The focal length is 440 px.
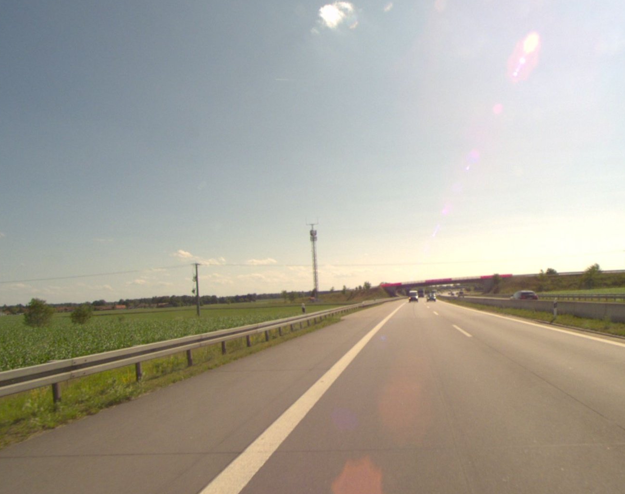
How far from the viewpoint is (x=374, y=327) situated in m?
21.9

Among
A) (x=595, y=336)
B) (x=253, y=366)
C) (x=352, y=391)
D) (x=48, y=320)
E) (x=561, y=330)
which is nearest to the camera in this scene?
(x=352, y=391)

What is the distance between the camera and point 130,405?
744 cm

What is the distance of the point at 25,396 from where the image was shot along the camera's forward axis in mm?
6326

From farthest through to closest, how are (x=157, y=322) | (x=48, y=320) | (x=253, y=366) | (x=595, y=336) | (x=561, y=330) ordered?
1. (x=48, y=320)
2. (x=157, y=322)
3. (x=561, y=330)
4. (x=595, y=336)
5. (x=253, y=366)

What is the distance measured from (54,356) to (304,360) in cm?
2512

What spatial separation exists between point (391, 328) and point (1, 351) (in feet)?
100

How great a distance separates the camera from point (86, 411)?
7.50 metres

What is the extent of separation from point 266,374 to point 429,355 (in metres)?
4.35

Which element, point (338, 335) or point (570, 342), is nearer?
point (570, 342)

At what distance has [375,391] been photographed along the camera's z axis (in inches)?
286

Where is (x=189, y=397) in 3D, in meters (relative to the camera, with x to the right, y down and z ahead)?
(-2.05, 2.63, 7.96)

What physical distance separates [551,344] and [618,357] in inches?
113

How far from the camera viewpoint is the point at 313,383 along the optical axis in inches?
331

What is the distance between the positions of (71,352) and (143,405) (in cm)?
2588

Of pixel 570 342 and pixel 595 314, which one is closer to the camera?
pixel 570 342

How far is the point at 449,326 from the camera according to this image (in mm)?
20159

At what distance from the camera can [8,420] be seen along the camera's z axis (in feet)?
52.9

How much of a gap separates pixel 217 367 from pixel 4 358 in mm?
26771

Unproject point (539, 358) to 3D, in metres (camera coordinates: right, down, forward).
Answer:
(5.56, 2.67, 9.57)

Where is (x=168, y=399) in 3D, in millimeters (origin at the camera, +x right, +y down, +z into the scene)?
(-2351, 2606, 7846)

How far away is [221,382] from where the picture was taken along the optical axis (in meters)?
9.11

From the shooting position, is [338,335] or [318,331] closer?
[338,335]
